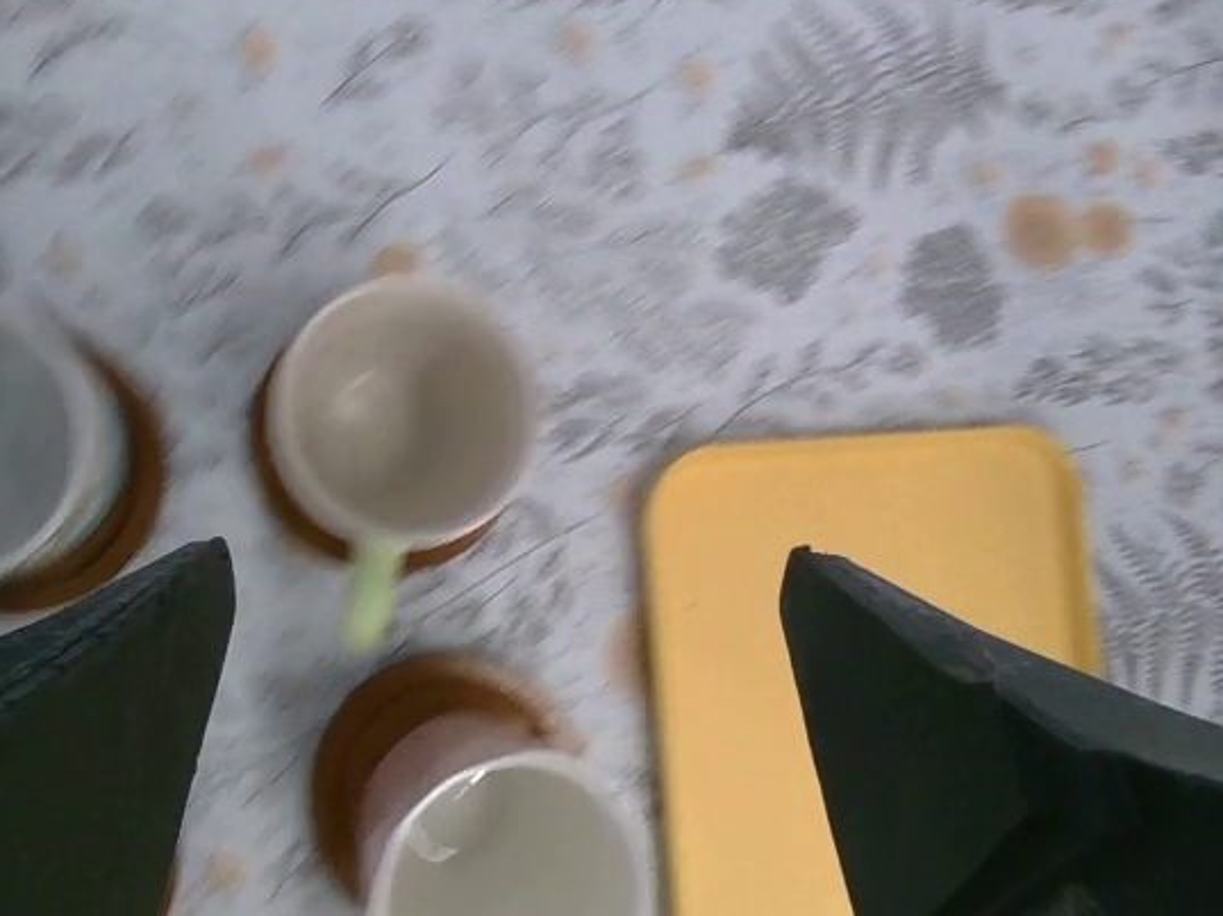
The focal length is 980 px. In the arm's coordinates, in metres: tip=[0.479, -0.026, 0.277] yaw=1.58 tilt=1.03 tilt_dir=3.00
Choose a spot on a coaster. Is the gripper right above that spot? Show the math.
Coaster: at (428, 687)
Going straight down, the gripper lands at: (396, 582)
Offset right in the picture ≈ 0.024 m
Offset up in the picture ≈ -0.040 m
Picture right, in the arm's axes = (cos(yaw), sin(yaw)) = (cos(1.58), sin(1.58)) = (-0.009, 1.000)
Picture up, in the arm's axes = (-sin(yaw), cos(yaw)) = (-1.000, -0.009)
Move = offset right × picture right + offset up × picture up = 0.024 × (-0.009, 1.000) + (-0.040) × (-1.000, -0.009) = (0.040, 0.024) m
New position = tip + move = (0.479, -0.026) + (0.040, 0.024) = (0.519, -0.002) m
Distance to move = √(0.040² + 0.024²) = 0.047 m
Lined up (within 0.02 m)? 0.047 ≥ 0.02, so no
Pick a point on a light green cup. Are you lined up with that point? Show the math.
Light green cup: at (401, 410)
Going straight down, the gripper lands at: (396, 582)
Offset right in the picture ≈ 0.011 m
Offset up in the picture ≈ 0.071 m
Picture right, in the arm's axes = (cos(yaw), sin(yaw)) = (cos(1.58), sin(1.58)) = (-0.009, 1.000)
Picture up, in the arm's axes = (-sin(yaw), cos(yaw)) = (-1.000, -0.009)
Move = offset right × picture right + offset up × picture up = 0.011 × (-0.009, 1.000) + 0.071 × (-1.000, -0.009) = (-0.071, 0.010) m
New position = tip + move = (0.479, -0.026) + (-0.071, 0.010) = (0.408, -0.016) m
Distance to move = √((-0.071)² + 0.010²) = 0.072 m
Lined up (within 0.02 m)? 0.072 ≥ 0.02, so no
